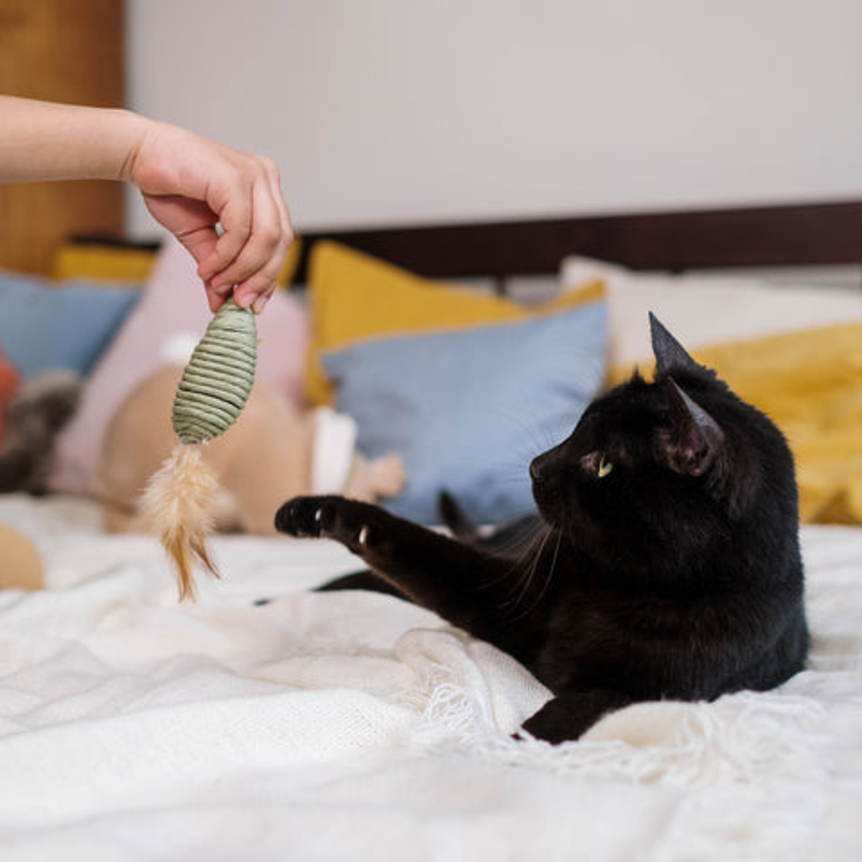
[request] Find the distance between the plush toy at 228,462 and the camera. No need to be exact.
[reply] 5 feet
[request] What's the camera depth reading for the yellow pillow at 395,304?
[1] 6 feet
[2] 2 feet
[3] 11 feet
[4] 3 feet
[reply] 1
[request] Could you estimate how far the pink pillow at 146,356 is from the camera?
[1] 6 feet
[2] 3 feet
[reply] 1
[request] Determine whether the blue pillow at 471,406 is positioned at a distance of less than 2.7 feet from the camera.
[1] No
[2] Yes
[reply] 1
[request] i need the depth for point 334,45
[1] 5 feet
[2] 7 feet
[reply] 2
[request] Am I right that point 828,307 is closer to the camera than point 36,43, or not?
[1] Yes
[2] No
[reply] 1
